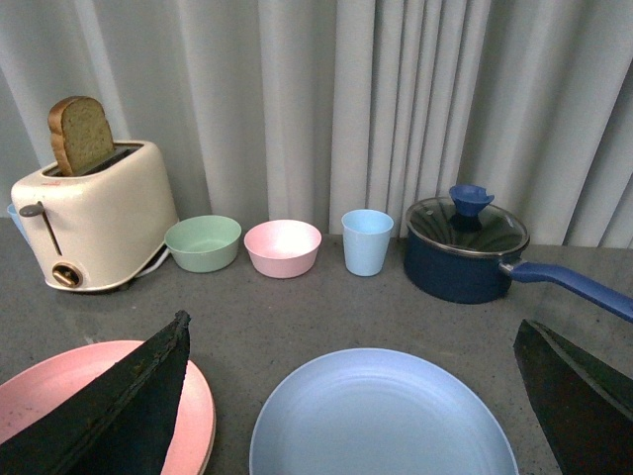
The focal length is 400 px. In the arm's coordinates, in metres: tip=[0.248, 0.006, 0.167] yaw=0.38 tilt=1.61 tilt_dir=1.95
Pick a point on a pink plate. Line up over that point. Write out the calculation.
Pink plate: at (41, 388)
Where the gripper would land: below the picture
Gap right in the picture: about -0.288 m
Gap up in the picture: about 0.197 m
Picture right, in the arm's axes = (cos(yaw), sin(yaw)) = (cos(0.38), sin(0.38)) = (0.929, 0.371)
Picture up, in the arm's axes = (-sin(yaw), cos(yaw)) = (-0.371, 0.929)
Move = gap right * picture right + gap up * picture up = -0.288 * (0.929, 0.371) + 0.197 * (-0.371, 0.929) = (-0.341, 0.076) m
Target = tip + move = (0.248, 0.006) + (-0.341, 0.076) = (-0.093, 0.082) m
Distance to move = sqrt((-0.341)^2 + 0.076^2) = 0.349 m
Already lined up (within 0.02 m)? 0.349 >= 0.02, so no
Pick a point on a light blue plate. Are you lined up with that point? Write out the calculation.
Light blue plate: at (368, 411)
Where the gripper would land: below the picture
Gap right in the picture: about 0.036 m
Gap up in the picture: about 0.189 m
Picture right, in the arm's axes = (cos(yaw), sin(yaw)) = (cos(0.38), sin(0.38)) = (0.929, 0.371)
Picture up, in the arm's axes = (-sin(yaw), cos(yaw)) = (-0.371, 0.929)
Move = gap right * picture right + gap up * picture up = 0.036 * (0.929, 0.371) + 0.189 * (-0.371, 0.929) = (-0.037, 0.189) m
Target = tip + move = (0.248, 0.006) + (-0.037, 0.189) = (0.211, 0.195) m
Distance to move = sqrt((-0.037)^2 + 0.189^2) = 0.193 m
Lined up (within 0.02 m)? 0.193 >= 0.02, so no
